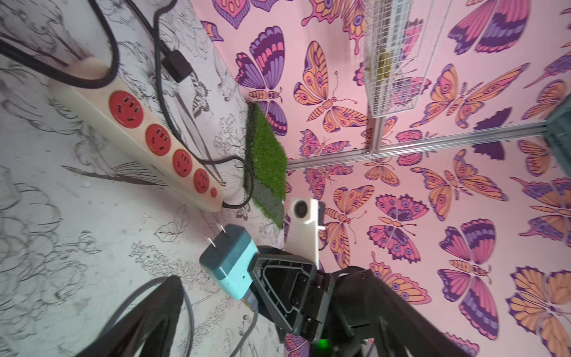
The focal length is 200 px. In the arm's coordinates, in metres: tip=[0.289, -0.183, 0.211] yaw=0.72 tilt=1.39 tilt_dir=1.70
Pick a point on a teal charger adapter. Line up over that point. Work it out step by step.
Teal charger adapter: pixel (227, 257)
Where the gripper would land: (22, 289)
Error right in the image ≈ 0.043 m
Error up in the image ≈ 0.021 m
Image right, in the arm's axes = (cos(yaw), sin(yaw)) = (cos(0.72), sin(0.72)) = (0.752, 0.659)
Image up, in the arm's axes = (-sin(yaw), cos(yaw)) = (-0.659, 0.752)
Move = error right × image right + error up × image up = 0.043 × (0.752, 0.659) + 0.021 × (-0.659, 0.752) = (0.018, 0.044) m
Target = tip + move = (0.289, -0.183) + (0.018, 0.044) = (0.307, -0.139) m
Distance to move = √(0.018² + 0.044²) = 0.048 m
Lined up before the move (within 0.02 m)? 0.048 ≥ 0.02, so no
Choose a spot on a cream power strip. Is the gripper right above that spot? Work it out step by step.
Cream power strip: pixel (106, 107)
Where the gripper would land: (22, 289)
Error right in the image ≈ -0.018 m, ignoring height (the point only appears right of the landing spot because of the viewpoint)
Error up in the image ≈ 0.148 m
Image right, in the arm's axes = (cos(yaw), sin(yaw)) = (cos(0.72), sin(0.72)) = (0.752, 0.659)
Image up, in the arm's axes = (-sin(yaw), cos(yaw)) = (-0.659, 0.752)
Move = error right × image right + error up × image up = -0.018 × (0.752, 0.659) + 0.148 × (-0.659, 0.752) = (-0.111, 0.099) m
Target = tip + move = (0.289, -0.183) + (-0.111, 0.099) = (0.178, -0.084) m
Distance to move = √((-0.111)² + 0.099²) = 0.149 m
Lined up (within 0.02 m)? 0.149 ≥ 0.02, so no
